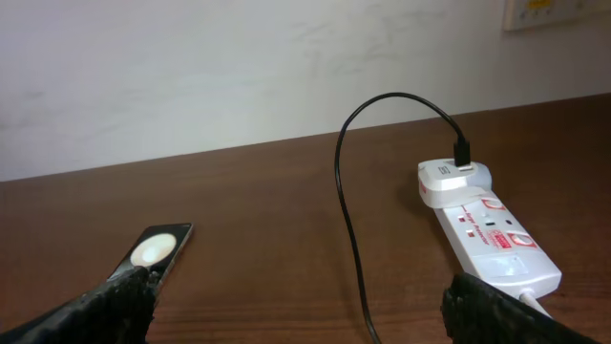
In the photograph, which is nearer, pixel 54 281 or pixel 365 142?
pixel 54 281

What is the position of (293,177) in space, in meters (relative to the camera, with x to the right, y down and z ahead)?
(-0.015, 0.010, 0.494)

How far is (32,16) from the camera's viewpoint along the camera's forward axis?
1.728 feet

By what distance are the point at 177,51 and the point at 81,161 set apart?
342mm

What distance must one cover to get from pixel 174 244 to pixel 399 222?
27.7cm

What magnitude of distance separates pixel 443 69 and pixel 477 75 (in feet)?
0.214

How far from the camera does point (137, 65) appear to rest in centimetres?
56.4

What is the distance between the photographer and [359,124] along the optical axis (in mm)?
610

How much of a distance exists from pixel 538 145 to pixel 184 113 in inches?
23.83

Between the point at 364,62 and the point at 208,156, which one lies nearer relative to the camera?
the point at 364,62

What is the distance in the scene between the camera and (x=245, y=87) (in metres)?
0.579

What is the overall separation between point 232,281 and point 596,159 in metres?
0.481

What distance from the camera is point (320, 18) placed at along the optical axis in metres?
0.517

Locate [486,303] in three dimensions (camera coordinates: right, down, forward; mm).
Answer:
(45, 33, 76)

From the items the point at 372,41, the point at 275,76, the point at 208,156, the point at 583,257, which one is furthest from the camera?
the point at 208,156

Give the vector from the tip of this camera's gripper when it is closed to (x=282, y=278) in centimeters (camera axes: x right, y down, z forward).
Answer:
(-2.1, 7.6, 22.3)

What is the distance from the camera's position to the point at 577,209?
33.0 cm

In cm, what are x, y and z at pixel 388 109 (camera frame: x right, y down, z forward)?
(16.3, -11.8, 59.3)

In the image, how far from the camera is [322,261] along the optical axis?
0.330 m

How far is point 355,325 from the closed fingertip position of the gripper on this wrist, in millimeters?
197

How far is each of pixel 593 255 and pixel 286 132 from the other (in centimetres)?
47.9

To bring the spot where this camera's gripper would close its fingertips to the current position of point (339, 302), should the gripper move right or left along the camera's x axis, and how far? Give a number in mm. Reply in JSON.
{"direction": "right", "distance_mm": 34}

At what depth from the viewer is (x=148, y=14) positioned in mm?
520

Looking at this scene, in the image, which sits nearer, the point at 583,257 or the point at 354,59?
the point at 583,257

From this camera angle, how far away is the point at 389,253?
0.323 metres

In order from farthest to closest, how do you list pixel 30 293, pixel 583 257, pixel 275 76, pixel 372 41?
pixel 275 76 → pixel 372 41 → pixel 30 293 → pixel 583 257

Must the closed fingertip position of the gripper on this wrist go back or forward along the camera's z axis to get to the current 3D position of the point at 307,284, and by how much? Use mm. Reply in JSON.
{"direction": "forward", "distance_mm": 212}
